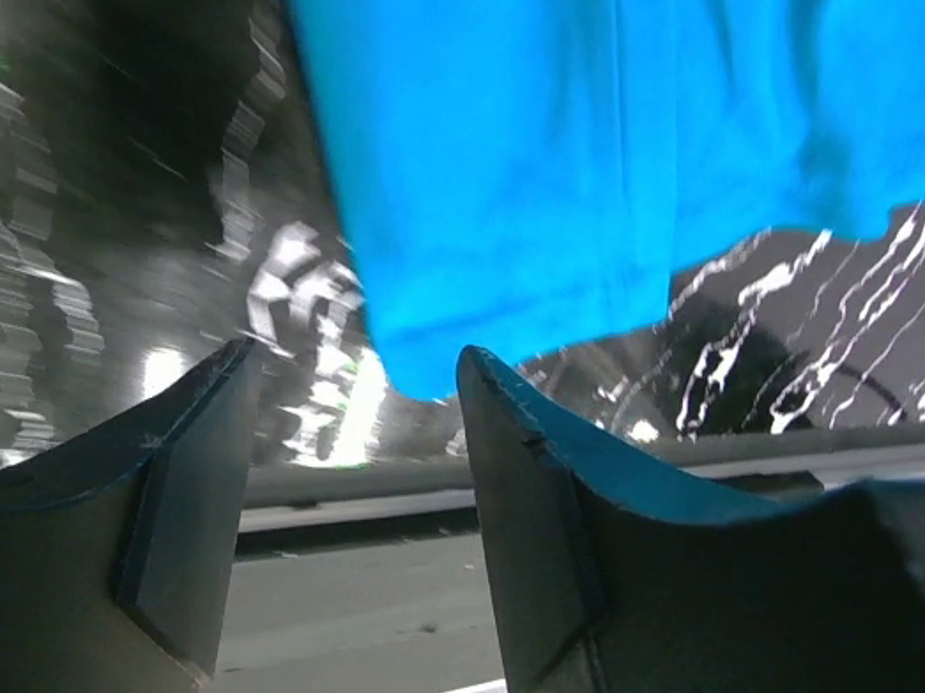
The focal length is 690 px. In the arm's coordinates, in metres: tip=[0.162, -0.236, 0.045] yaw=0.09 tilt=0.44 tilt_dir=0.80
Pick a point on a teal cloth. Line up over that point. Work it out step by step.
Teal cloth: pixel (598, 62)
Going straight down, the gripper lands at: (314, 280)
Error right in the image ~ 0.073 m
Error up in the image ~ 0.050 m
Image right, in the arm's axes = (cos(yaw), sin(yaw)) = (cos(0.09), sin(0.09)) = (0.996, 0.090)
Image up, in the arm's axes = (-sin(yaw), cos(yaw)) = (-0.090, 0.996)
Move = error right * image right + error up * image up = 0.073 * (0.996, 0.090) + 0.050 * (-0.090, 0.996) = (0.068, 0.056) m
New position = tip + move = (0.162, -0.236) + (0.068, 0.056) = (0.230, -0.180) m
Length of the move = sqrt(0.068**2 + 0.056**2) = 0.088 m
Lined up before the move (within 0.02 m)? 0.088 >= 0.02, so no
